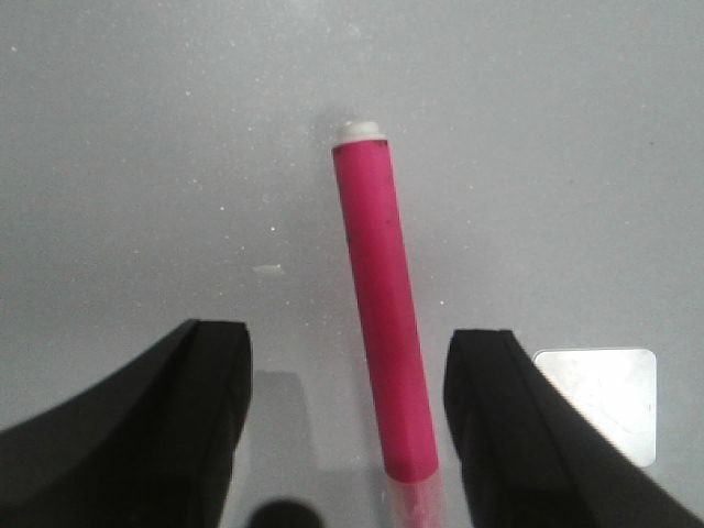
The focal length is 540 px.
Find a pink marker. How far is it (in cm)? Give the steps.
Location: (363, 153)
Opposite edges: (363, 330), (415, 321)
Apparent size = sqrt((415 - 363)^2 + (330 - 321)^2) = 53 px
Physical size: about 1.4 cm
Depth = focal length * physical size / apparent size = 540 * 1.4 / 53 = 14.3 cm
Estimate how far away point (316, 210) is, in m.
0.156
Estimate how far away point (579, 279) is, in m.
0.154
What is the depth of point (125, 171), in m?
0.156
